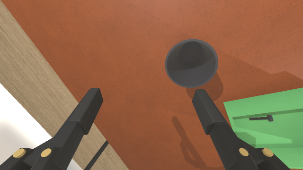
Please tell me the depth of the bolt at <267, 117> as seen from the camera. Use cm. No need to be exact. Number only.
25

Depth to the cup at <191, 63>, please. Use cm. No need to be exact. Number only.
25

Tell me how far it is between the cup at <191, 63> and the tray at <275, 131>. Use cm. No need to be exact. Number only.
26

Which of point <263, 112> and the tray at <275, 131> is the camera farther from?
tray at <275, 131>

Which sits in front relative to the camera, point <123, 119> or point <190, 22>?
point <190, 22>

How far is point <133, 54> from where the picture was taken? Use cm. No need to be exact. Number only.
30

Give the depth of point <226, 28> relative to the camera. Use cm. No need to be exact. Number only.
21

